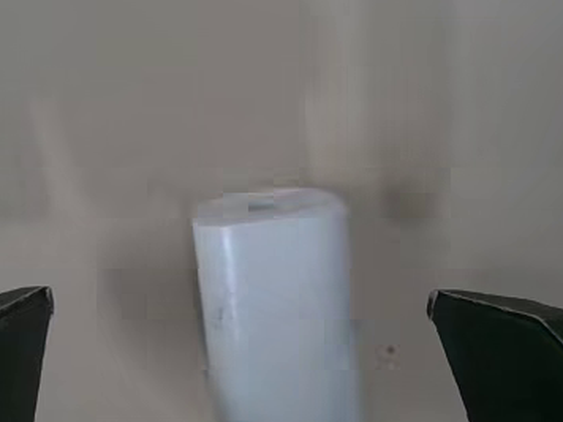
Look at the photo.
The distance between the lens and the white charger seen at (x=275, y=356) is ten centimetres.
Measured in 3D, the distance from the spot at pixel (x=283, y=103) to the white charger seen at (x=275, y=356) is five centimetres.
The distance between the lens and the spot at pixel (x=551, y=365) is eight centimetres.
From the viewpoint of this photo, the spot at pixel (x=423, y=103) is thirteen centimetres away.
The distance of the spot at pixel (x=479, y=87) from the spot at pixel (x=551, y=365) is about seven centimetres.
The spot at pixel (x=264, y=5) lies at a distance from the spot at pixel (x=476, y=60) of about four centimetres.
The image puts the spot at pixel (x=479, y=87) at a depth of thirteen centimetres.
